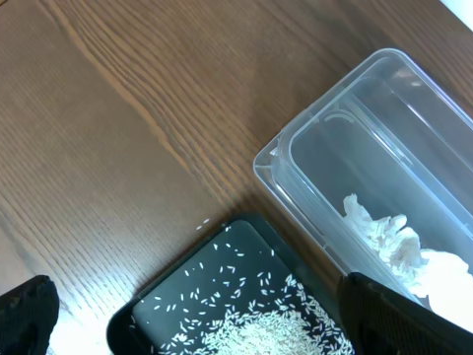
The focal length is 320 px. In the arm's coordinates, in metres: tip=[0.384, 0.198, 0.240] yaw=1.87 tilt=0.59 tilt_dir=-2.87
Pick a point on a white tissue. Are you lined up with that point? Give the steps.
White tissue: pixel (431, 270)
Going straight down, the gripper lands at: (189, 239)
Error right in the image ~ 0.227 m
Error up in the image ~ -0.023 m
Image right, in the arm's axes = (cos(yaw), sin(yaw)) = (cos(1.87), sin(1.87)) = (-0.295, 0.956)
Image up, in the arm's axes = (-sin(yaw), cos(yaw)) = (-0.956, -0.295)
Move = error right * image right + error up * image up = 0.227 * (-0.295, 0.956) + (-0.023) * (-0.956, -0.295) = (-0.045, 0.224) m
Goal = tip + move = (0.384, 0.198) + (-0.045, 0.224) = (0.339, 0.422) m
Distance to move = sqrt((-0.045)**2 + 0.224**2) = 0.228 m
Lined up (within 0.02 m)? 0.228 >= 0.02, so no
